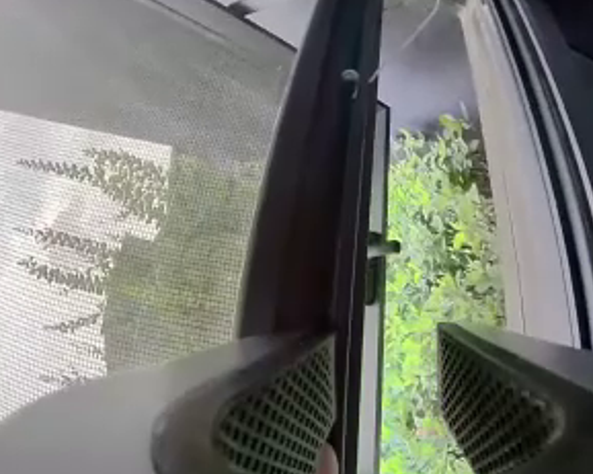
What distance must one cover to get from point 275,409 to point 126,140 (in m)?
0.41

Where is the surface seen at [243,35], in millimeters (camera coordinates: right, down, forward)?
(-105, -320, 460)

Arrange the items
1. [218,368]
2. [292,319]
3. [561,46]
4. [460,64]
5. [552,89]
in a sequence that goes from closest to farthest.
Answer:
1. [218,368]
2. [292,319]
3. [552,89]
4. [561,46]
5. [460,64]

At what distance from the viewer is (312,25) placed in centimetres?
12.9

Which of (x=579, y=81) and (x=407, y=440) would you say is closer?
(x=579, y=81)

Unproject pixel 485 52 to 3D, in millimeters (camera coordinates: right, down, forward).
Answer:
(227, -230, 295)

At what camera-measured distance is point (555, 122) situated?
0.16 m

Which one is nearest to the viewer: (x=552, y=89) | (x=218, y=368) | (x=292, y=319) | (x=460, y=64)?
(x=218, y=368)

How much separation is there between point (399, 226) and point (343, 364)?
0.54 m

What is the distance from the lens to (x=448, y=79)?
548mm

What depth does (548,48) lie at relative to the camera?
177 mm

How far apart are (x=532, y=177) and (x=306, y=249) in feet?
0.63

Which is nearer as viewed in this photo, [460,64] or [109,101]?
[109,101]

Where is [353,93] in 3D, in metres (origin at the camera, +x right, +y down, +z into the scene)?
(0.022, -0.060, 0.120)

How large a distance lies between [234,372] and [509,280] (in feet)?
0.88

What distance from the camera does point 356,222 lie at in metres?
0.11

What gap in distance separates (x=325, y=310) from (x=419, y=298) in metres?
0.52

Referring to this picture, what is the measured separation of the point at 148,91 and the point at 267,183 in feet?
1.30

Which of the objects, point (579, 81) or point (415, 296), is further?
point (415, 296)

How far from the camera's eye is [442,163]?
55.0 centimetres

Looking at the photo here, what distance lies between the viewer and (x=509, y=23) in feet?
0.69

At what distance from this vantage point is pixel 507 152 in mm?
242

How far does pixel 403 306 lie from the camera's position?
585 mm
